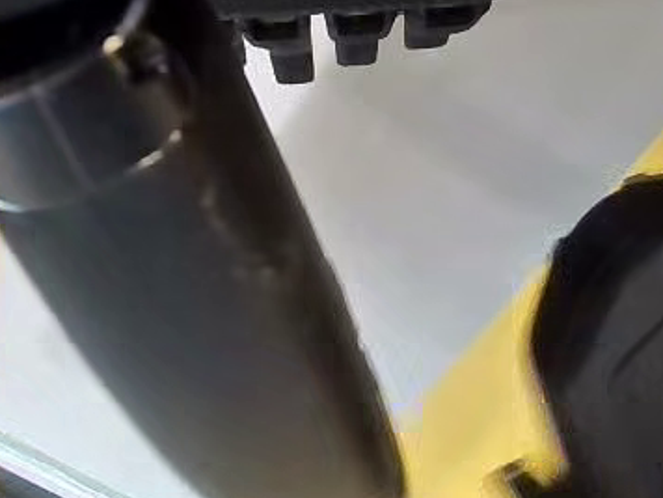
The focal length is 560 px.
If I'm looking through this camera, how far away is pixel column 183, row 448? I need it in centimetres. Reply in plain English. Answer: Around 7.6cm.
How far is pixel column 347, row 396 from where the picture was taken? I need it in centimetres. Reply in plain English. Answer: It's 7.8cm away.
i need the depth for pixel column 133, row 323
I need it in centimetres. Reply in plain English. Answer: 6.3cm from the camera.
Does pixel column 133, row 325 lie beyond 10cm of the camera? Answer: no
